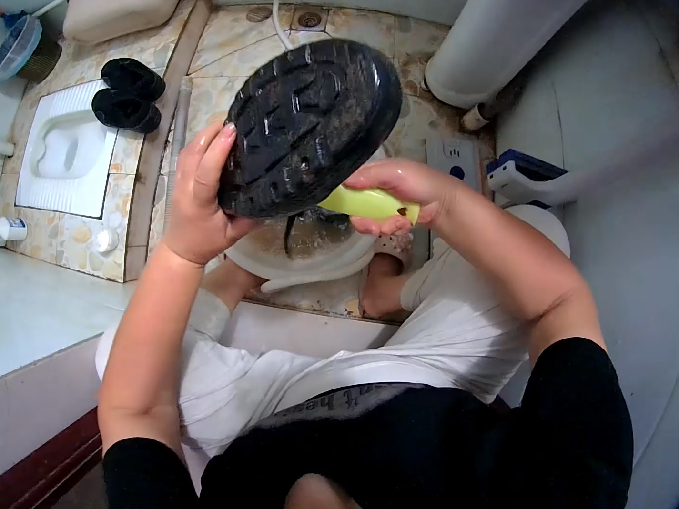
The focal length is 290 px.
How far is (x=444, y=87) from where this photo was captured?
0.58m

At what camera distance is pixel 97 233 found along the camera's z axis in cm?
54.1

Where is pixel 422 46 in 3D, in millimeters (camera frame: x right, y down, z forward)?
(250, -574, 639)

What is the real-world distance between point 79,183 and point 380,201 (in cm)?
78.6

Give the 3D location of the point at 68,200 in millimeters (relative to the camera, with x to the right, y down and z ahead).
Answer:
(-733, -152, 531)

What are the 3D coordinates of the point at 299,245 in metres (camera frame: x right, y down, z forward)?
(-0.082, -0.019, 0.595)

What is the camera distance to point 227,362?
349 mm

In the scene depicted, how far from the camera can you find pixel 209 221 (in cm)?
21.6

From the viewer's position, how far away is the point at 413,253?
64.5 cm

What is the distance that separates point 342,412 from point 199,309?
9.95 inches

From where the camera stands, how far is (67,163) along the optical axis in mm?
654

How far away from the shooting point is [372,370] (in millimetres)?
329

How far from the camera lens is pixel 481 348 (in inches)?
12.79

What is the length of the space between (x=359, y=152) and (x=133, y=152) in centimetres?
66.3

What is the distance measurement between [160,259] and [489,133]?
76.0cm

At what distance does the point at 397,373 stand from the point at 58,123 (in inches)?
53.41

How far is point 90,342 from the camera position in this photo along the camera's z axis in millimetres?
255
